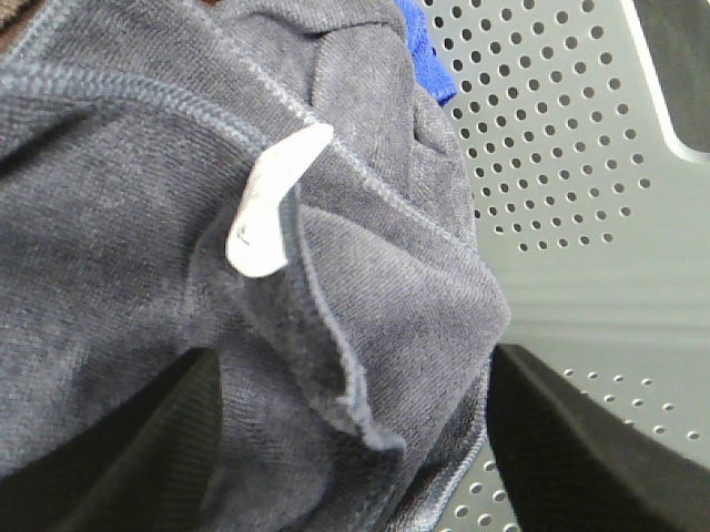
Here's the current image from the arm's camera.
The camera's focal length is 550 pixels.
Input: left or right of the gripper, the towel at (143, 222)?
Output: left
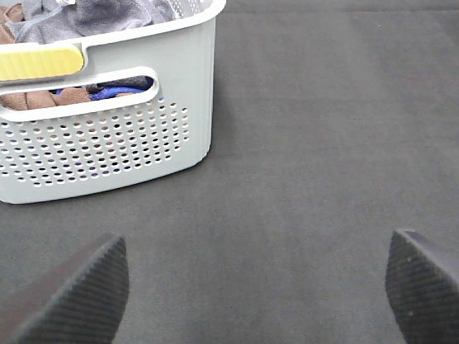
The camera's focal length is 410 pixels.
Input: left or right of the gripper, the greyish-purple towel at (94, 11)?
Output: left
